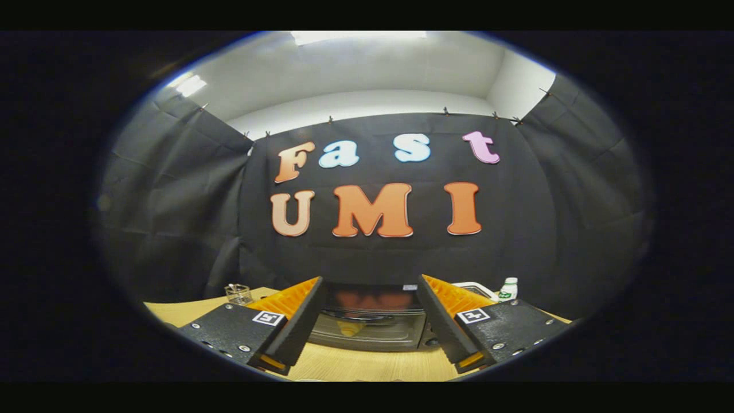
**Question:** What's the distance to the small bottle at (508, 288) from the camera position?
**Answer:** 16.9 inches, roughly.

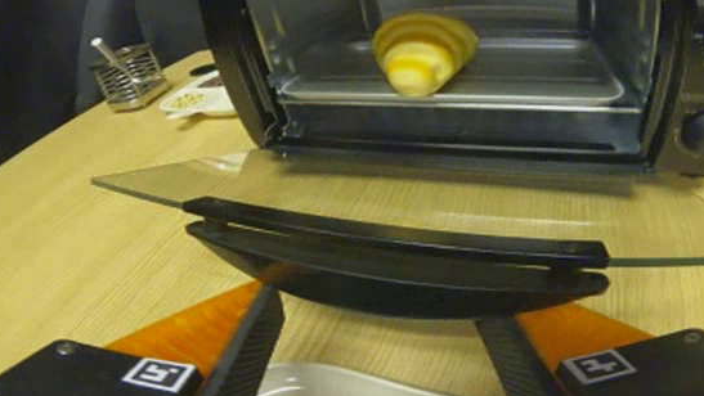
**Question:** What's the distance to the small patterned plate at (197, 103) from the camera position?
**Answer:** 19.0 inches, roughly.

